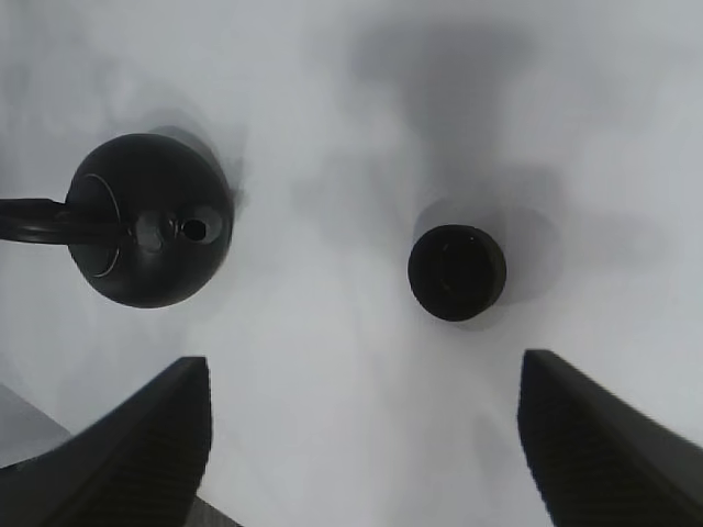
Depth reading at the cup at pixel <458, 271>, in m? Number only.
0.292
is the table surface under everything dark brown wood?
No, the surface is a plain whitish colour.
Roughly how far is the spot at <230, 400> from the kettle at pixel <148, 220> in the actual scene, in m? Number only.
0.156
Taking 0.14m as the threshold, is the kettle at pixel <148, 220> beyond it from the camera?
Yes.
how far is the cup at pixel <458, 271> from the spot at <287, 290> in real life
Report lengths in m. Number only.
0.135
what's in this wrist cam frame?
A top-down view of a black kettle-like pot with a handle on the left and a small round black cup near the middle of a whitish surface, with two dark gripper fingers at the bottom edge.
